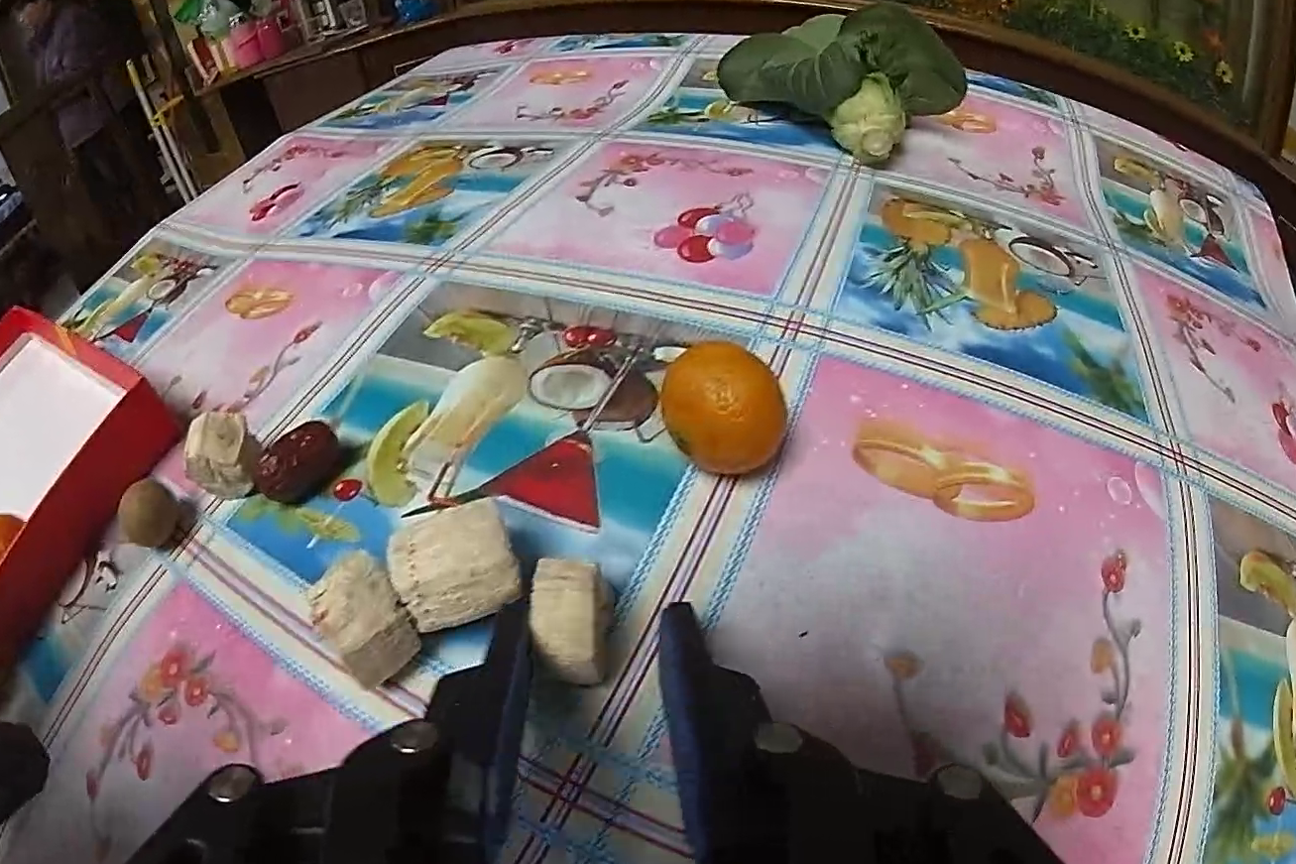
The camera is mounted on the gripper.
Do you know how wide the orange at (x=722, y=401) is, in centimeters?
Somewhere near 2.8 cm.
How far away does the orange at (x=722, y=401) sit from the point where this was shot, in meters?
Depth: 0.133 m.
